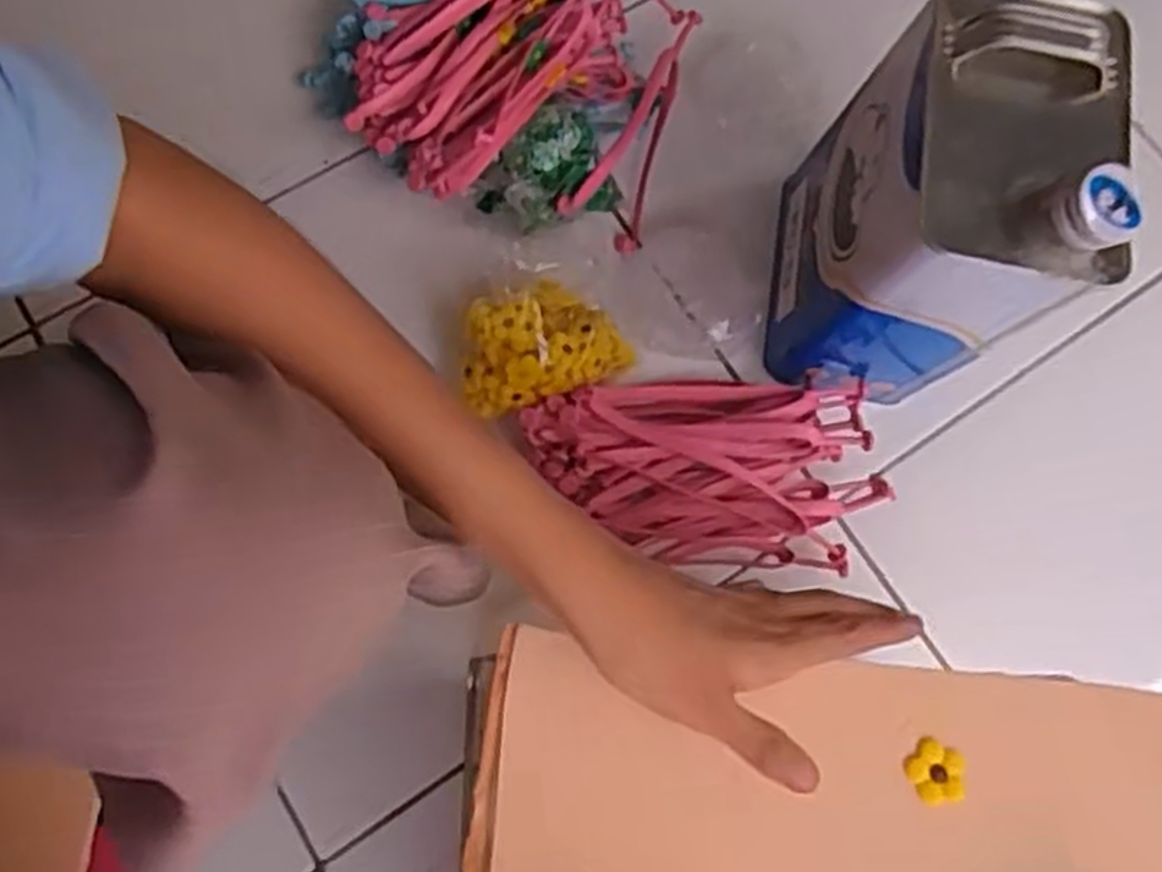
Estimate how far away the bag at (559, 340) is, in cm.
67.9
